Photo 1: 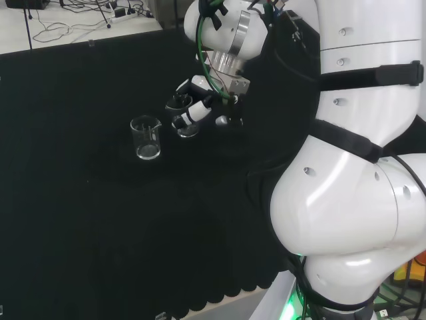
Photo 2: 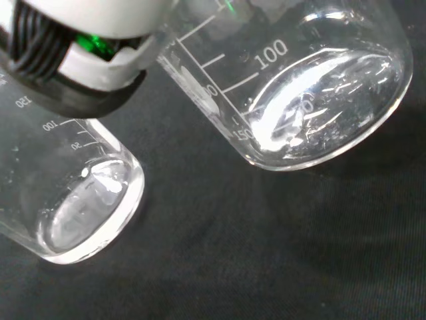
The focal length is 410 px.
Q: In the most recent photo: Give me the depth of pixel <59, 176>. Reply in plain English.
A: It's roughly 7.3 inches from the lens.
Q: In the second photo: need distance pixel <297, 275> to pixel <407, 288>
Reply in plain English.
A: 1.3 inches
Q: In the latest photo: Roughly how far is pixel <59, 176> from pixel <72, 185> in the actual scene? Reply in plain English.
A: 0.3 inches or so.
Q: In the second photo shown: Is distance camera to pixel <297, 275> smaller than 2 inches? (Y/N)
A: N
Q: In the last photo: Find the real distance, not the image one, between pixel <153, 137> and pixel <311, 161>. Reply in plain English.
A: I'd say 4.2 inches.
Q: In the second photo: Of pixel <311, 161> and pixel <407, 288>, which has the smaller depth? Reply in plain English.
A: Pretty sure it's pixel <407, 288>.
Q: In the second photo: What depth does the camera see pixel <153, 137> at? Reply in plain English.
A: It's about 8.9 inches away.
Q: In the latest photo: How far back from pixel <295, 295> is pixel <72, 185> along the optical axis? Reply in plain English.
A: I'd say 2.5 inches.
